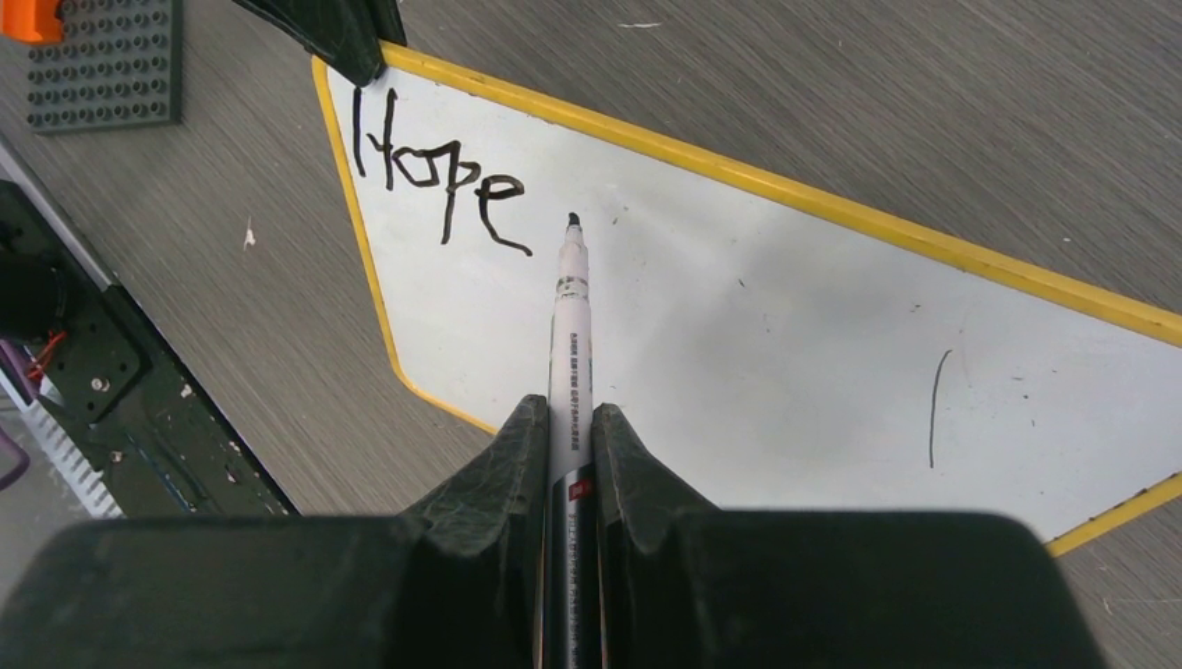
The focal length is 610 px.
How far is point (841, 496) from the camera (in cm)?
25.2
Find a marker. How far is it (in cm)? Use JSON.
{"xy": [572, 495], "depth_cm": 11.8}
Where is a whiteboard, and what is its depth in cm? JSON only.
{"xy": [781, 326], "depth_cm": 20.5}
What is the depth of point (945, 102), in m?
0.32
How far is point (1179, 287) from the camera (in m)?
0.29
